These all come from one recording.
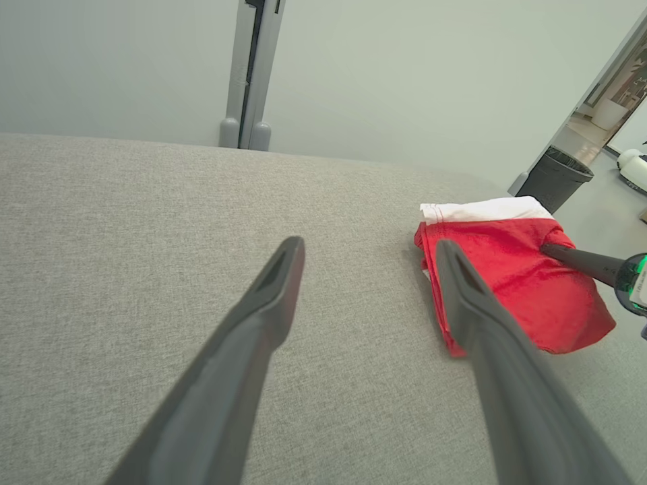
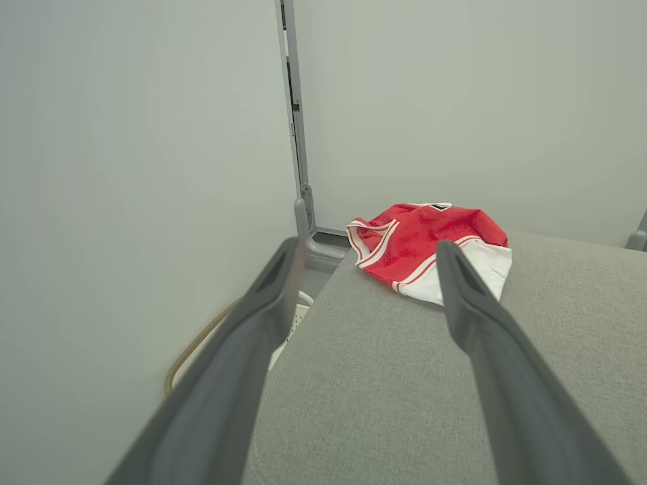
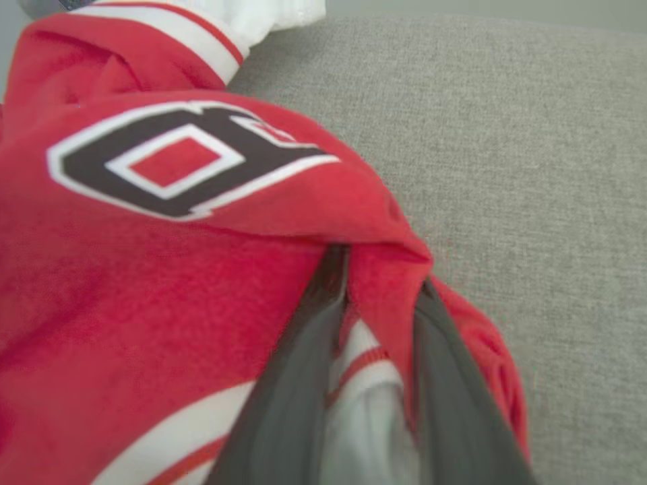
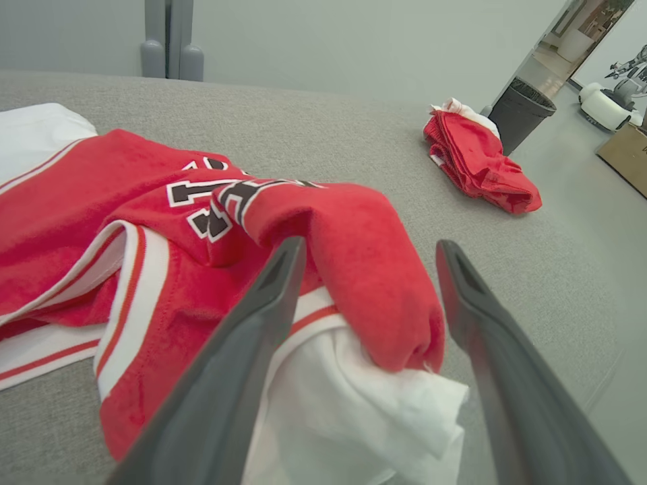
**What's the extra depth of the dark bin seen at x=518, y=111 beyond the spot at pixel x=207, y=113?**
763mm.

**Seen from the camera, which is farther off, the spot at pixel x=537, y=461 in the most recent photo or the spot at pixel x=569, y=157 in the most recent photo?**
The spot at pixel x=569, y=157 in the most recent photo.

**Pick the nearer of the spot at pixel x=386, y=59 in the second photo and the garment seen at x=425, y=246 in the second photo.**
The garment seen at x=425, y=246 in the second photo.

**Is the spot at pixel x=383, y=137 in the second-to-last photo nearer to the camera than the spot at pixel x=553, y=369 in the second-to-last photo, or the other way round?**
The spot at pixel x=553, y=369 in the second-to-last photo.

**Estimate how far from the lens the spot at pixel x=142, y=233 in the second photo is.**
532mm.

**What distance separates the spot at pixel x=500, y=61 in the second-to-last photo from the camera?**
133mm.

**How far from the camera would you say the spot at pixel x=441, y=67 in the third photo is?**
136mm.

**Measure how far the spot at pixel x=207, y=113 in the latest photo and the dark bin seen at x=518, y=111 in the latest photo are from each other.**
1167mm.

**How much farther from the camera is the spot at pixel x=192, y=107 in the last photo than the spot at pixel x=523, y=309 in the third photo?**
234mm.

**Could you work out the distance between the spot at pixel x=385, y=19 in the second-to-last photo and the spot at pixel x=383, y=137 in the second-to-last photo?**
76mm.

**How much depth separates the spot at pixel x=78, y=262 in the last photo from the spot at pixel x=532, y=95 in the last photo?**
1043mm.

